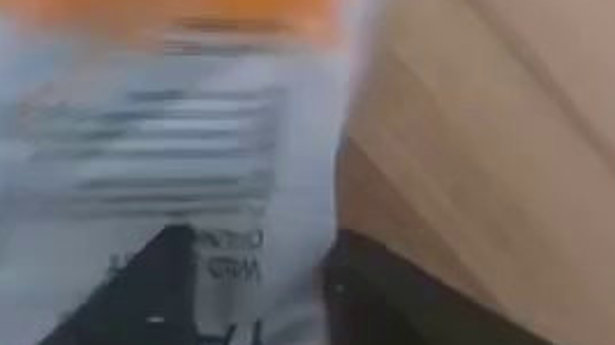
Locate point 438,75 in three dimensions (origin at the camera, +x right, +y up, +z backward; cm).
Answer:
(1.8, 1.4, -10.9)

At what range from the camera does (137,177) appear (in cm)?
9.5

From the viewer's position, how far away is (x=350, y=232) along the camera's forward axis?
106 mm

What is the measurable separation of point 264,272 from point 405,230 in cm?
2.3

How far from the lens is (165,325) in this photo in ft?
0.24

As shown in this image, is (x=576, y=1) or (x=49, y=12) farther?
(x=576, y=1)

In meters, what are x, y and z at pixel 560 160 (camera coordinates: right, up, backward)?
(0.035, 0.002, -0.113)

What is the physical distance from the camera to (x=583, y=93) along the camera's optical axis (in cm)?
11.3

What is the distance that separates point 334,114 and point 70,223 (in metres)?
0.04

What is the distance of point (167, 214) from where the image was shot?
97 mm

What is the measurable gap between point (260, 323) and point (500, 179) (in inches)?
1.58

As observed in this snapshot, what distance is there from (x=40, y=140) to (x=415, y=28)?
0.05 metres

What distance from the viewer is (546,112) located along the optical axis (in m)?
0.11

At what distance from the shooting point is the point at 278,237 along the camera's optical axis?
0.327 feet

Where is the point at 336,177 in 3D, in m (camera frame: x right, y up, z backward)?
(0.004, -0.001, -0.108)

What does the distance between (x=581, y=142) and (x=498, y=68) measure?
0.02 m

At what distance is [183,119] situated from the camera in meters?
0.10

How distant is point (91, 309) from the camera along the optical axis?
75 millimetres

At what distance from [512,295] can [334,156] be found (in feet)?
0.11
